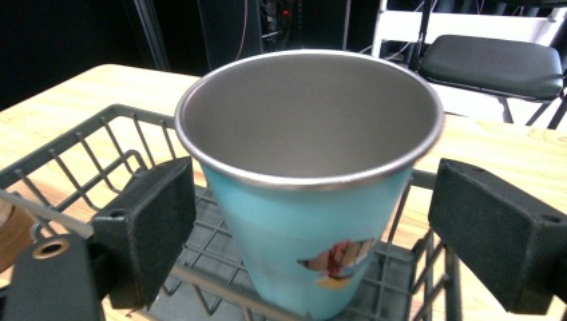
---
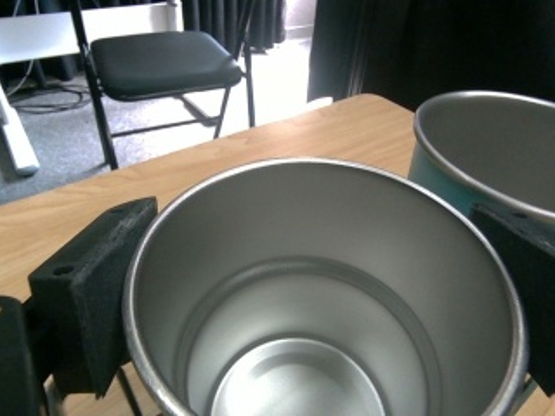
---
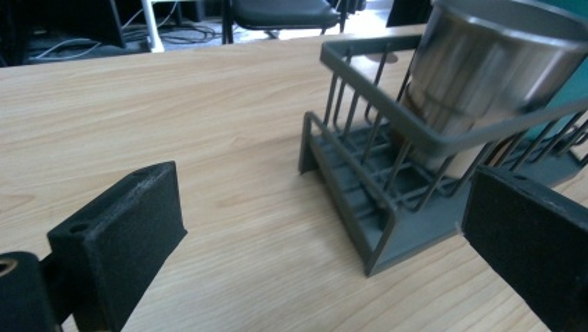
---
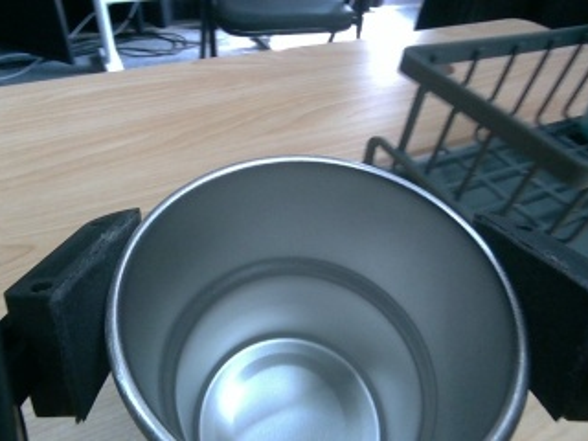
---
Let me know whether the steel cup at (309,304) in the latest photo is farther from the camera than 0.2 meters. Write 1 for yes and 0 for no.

0

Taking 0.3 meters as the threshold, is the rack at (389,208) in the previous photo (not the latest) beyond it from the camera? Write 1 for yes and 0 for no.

0

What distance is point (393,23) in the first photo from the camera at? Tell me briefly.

Looks like 1.548 meters.

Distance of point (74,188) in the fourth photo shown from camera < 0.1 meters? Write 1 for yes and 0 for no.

0

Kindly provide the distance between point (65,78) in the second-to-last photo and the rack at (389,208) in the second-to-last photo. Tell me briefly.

That's roughly 0.335 meters.

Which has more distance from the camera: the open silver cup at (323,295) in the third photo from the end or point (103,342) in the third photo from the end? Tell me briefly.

The open silver cup at (323,295) in the third photo from the end.

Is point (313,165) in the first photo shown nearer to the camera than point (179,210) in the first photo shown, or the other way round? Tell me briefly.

Point (179,210) in the first photo shown is nearer.

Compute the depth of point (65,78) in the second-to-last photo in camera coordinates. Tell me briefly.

Somewhere near 0.300 meters.

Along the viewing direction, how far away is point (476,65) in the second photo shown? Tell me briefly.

1.199 meters from the camera.

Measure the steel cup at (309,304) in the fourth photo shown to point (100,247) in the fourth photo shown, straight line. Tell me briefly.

About 0.058 meters apart.

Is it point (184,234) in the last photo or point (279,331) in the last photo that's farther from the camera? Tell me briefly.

Point (279,331) in the last photo is farther.

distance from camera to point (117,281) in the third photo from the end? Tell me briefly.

Its depth is about 0.076 meters.

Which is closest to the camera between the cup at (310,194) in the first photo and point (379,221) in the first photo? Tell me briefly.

The closer one is the cup at (310,194) in the first photo.

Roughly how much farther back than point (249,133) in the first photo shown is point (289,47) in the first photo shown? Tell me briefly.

by 1.804 meters

